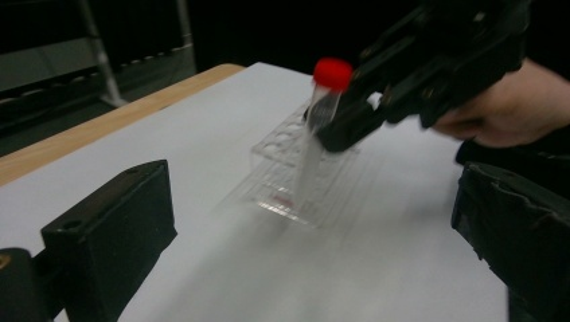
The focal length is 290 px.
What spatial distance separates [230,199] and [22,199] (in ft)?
0.735

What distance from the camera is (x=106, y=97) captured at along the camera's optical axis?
1746 millimetres

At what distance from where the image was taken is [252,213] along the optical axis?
0.314m

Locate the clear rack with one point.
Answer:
(296, 181)

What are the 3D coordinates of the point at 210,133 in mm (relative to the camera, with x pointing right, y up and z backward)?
(-111, 42, -434)

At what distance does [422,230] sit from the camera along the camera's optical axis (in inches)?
12.02

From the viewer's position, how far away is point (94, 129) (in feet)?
1.516

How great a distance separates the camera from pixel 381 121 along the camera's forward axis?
0.181 meters

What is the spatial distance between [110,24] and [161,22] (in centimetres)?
41.3

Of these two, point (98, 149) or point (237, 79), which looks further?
point (237, 79)

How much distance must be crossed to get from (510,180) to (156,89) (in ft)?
6.958

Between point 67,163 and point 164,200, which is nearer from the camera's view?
point 164,200

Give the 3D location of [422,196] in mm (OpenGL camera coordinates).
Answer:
(164, -42, -346)

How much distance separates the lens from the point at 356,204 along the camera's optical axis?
1.087 feet

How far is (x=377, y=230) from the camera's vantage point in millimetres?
303

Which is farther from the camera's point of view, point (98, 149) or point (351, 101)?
point (98, 149)

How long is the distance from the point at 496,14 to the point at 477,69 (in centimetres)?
3.6

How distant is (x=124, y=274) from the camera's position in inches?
2.69
